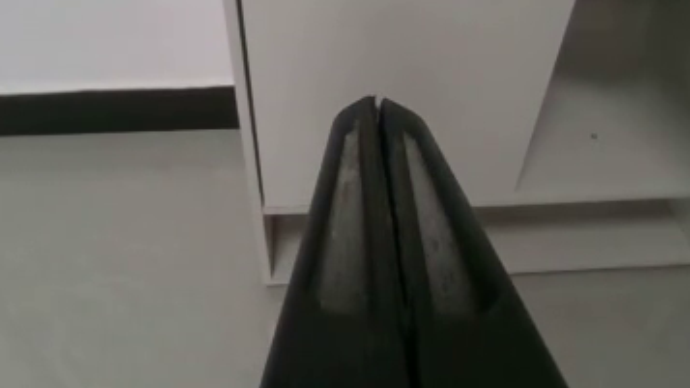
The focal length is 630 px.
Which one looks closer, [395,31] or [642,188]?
[395,31]

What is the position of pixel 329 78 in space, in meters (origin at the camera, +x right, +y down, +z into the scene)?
(-0.012, -0.084, 0.455)

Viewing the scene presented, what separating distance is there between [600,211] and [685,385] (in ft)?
0.640

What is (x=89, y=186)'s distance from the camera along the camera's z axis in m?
0.760

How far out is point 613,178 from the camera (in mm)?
622

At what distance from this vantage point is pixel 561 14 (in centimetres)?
44.0

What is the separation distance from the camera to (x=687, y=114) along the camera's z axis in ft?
2.210

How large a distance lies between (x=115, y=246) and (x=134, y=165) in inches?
4.64

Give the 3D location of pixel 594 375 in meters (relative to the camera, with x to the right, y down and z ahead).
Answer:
(0.241, 0.175, 0.638)

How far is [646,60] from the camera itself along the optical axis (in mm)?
728

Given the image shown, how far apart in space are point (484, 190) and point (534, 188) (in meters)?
0.062

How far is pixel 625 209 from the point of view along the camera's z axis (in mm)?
734

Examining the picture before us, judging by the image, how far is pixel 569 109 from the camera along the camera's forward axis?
0.677m

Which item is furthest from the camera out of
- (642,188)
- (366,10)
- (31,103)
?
(31,103)

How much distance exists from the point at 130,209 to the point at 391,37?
0.437m

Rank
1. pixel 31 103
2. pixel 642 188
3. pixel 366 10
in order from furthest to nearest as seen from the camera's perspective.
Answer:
pixel 31 103, pixel 642 188, pixel 366 10

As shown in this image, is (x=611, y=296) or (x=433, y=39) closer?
(x=433, y=39)

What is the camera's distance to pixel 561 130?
657 millimetres

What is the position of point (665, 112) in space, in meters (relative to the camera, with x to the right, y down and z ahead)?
(0.338, -0.087, 0.675)

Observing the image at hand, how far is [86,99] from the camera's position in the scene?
0.773 meters

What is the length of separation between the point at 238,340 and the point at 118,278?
0.153 m

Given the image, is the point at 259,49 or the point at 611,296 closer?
the point at 259,49

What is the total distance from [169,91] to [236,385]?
36.5 centimetres
